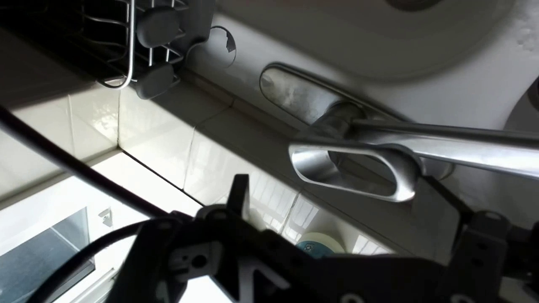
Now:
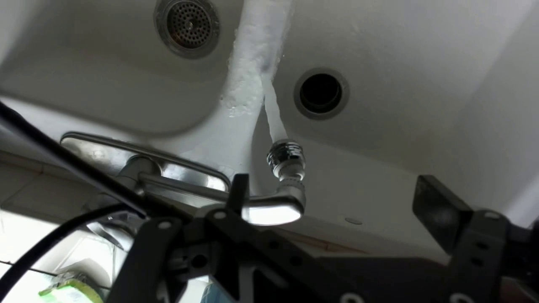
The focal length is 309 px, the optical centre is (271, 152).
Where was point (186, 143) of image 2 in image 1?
[412, 95]
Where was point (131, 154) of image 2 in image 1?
[337, 98]
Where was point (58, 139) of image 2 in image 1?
[261, 69]
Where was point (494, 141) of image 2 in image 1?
out of view
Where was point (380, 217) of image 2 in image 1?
out of view
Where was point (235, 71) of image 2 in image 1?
out of view
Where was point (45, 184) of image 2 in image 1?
[233, 117]
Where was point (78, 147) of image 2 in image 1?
[278, 82]
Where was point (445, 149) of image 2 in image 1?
out of view
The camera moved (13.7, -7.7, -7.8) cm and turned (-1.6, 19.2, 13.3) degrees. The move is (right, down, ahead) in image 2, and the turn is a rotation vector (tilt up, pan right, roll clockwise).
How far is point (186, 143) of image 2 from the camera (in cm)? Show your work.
Same point in image 1: (412, 95)
Lens distortion: small
Corrected for the turn = (412, 95) rotated by (1.6, -19.2, -13.3) degrees = (285, 74)
Disparity in x = 285 - 186 = 99 px
Pixels from centre = 285 - 271 = 14 px
Depth = (focal length * move right - pixels from centre * move ahead) / disparity = (309 * 13.7 - 14 * (-7.8)) / 99 = (4233.3 - (-109.2)) / 99 = 4342.5 / 99 = 43.9 cm
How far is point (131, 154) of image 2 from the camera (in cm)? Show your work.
Same point in image 1: (337, 98)
Lens distortion: small
Corrected for the turn = (337, 98) rotated by (1.6, -19.2, -13.3) degrees = (218, 88)
Disparity in x = 218 - 131 = 87 px
Pixels from centre = 218 - 271 = -53 px
Depth = (focal length * move right - pixels from centre * move ahead) / disparity = (309 * 13.7 - (-53) * (-7.8)) / 87 = (4233.3 - 413.4) / 87 = 3819.9 / 87 = 43.9 cm
